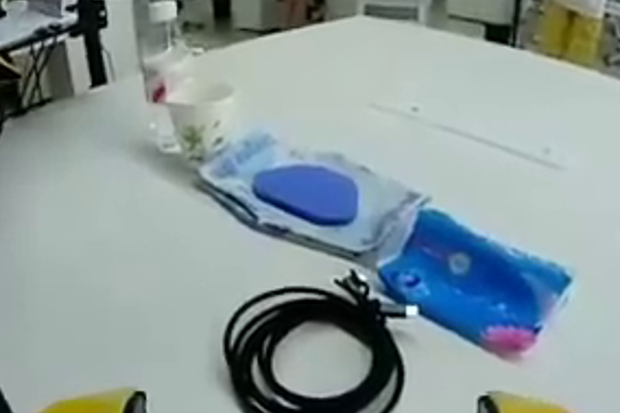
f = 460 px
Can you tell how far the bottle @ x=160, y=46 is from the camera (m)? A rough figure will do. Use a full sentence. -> The distance between the lens and the bottle @ x=160, y=46 is 0.47 meters.
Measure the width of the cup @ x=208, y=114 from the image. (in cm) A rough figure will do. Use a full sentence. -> To fit around the cup @ x=208, y=114, the fingers should spread 6 centimeters.
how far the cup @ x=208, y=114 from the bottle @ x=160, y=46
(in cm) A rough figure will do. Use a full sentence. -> The distance separating the cup @ x=208, y=114 and the bottle @ x=160, y=46 is roughly 10 centimeters.
